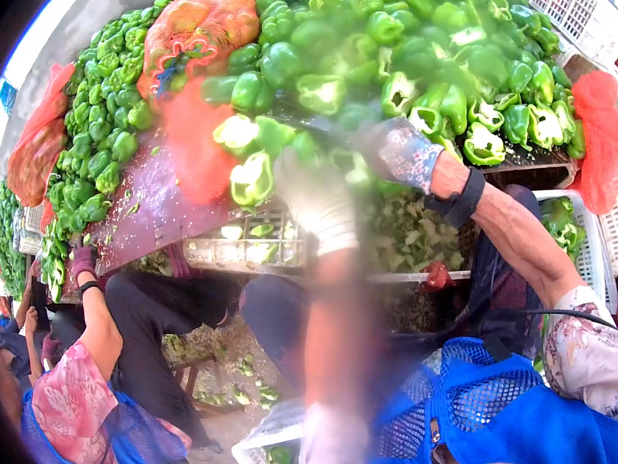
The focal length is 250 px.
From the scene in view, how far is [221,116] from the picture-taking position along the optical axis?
0.433 meters

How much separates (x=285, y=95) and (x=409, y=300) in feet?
2.107

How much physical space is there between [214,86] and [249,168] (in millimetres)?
236

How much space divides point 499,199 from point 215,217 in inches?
18.27

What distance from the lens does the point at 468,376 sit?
25.8 cm

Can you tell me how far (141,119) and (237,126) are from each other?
0.414 metres

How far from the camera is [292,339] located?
0.327m

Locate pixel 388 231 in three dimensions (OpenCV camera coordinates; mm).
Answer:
(196, -2, 585)

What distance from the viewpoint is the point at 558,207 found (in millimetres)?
364

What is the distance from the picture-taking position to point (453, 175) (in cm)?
23.7

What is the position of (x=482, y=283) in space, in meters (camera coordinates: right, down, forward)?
(0.300, 0.090, 0.339)

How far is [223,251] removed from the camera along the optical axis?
0.461 m

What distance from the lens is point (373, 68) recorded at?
1.345 feet

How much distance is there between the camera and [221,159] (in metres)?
0.419

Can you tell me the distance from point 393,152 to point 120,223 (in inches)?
27.14

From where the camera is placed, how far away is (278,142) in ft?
1.230

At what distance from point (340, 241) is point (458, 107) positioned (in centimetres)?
30.5

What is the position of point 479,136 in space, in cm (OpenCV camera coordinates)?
(29.2, -17.3, 32.6)
